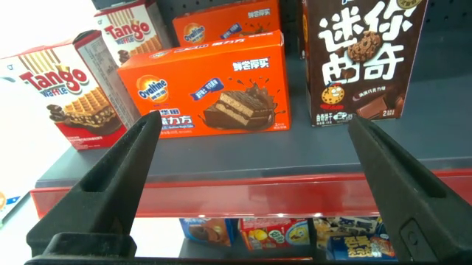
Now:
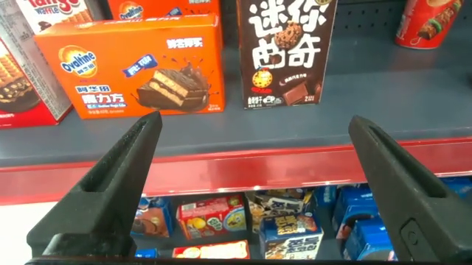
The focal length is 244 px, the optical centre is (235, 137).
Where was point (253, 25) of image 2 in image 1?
[323, 40]
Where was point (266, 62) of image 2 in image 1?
[338, 77]
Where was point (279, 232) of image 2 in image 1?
[350, 255]
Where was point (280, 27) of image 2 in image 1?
[355, 39]
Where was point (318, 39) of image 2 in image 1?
[402, 47]
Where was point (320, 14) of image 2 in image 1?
[404, 19]
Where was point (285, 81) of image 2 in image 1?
[359, 96]
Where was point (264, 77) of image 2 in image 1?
[335, 93]
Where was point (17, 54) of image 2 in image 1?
[104, 86]
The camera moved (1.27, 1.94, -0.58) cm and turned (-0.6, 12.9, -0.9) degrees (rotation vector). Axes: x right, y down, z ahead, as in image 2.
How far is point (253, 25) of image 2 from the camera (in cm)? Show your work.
Same point in image 1: (323, 40)
Lens distortion: small
Corrected for the turn = (323, 40) rotated by (0.6, -12.9, 0.9) degrees = (266, 43)
Shift in y = 43 - 25 = 18 px
Pixels from centre = 43 - 137 = -94 px
Depth = (focal length * move down - pixels from centre * move ahead) / shift = (244 * 1.94 - (-94) * (-0.58)) / 18 = (473.36 - 54.52) / 18 = 418.84 / 18 = 23.3 cm
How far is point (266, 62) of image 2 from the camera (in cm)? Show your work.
Same point in image 1: (338, 77)
Lens distortion: small
Corrected for the turn = (338, 77) rotated by (0.6, -12.9, 0.9) degrees = (279, 79)
Shift in y = 79 - 62 = 17 px
Pixels from centre = 79 - 137 = -58 px
Depth = (focal length * move down - pixels from centre * move ahead) / shift = (244 * 1.94 - (-58) * (-0.58)) / 17 = (473.36 - 33.64) / 17 = 439.72 / 17 = 25.9 cm
